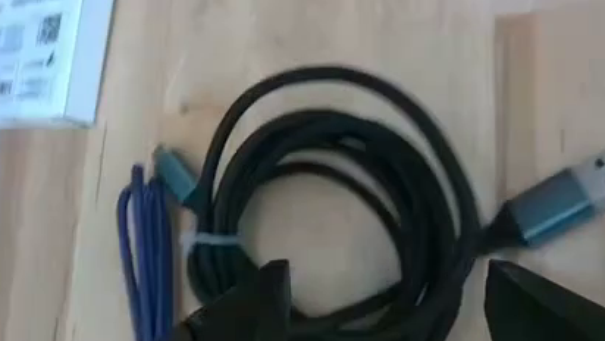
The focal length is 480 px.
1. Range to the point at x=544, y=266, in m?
0.113m, roughly.
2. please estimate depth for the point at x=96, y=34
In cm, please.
Somewhere near 22.5cm.
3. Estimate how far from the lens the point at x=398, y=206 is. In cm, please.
It's about 13.1cm away.
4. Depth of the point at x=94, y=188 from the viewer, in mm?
Roughly 216mm from the viewpoint.
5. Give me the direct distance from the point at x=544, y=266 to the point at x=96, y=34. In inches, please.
Close to 8.1in.
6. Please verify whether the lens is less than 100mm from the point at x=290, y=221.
no
